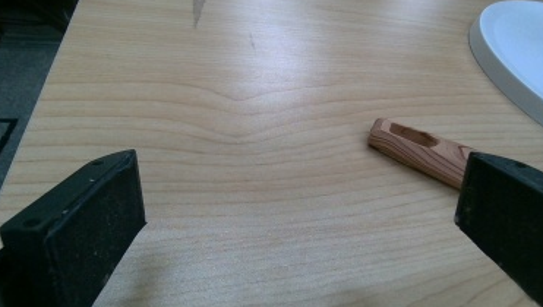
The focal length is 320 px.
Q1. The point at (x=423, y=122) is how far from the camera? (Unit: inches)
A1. 6.9 in

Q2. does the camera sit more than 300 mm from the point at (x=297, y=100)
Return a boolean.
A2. false

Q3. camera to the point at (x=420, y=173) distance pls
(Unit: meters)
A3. 0.151 m

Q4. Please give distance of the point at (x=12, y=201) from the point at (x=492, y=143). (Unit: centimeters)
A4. 22.3 cm

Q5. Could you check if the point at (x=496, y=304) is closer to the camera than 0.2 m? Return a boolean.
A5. true

